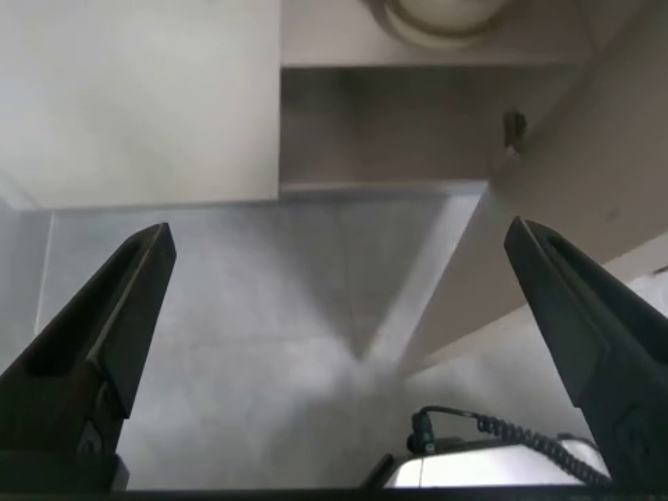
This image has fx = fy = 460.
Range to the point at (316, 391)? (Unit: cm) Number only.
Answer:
75.9
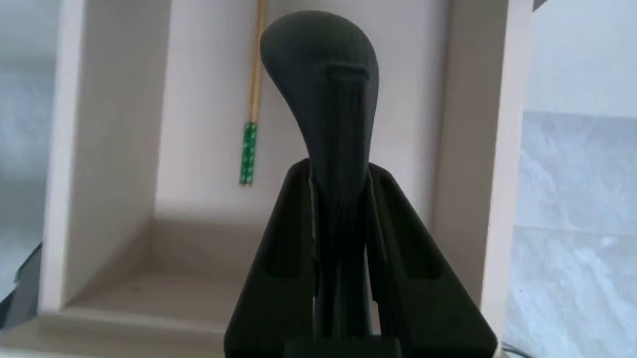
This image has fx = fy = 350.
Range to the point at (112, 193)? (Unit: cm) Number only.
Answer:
31.5
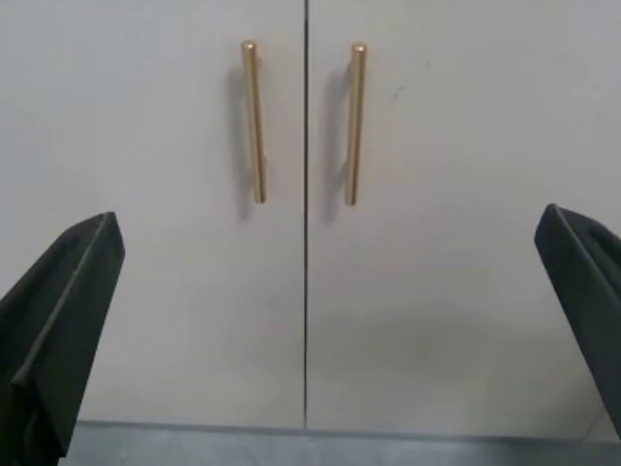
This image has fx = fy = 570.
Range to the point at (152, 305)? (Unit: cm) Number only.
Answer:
63.4
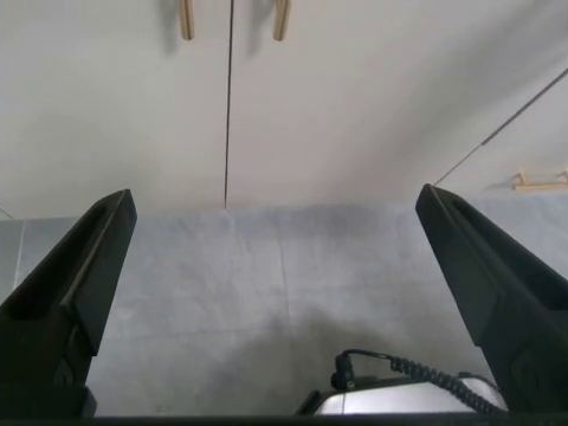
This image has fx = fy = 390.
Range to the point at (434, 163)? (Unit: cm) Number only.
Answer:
69.6
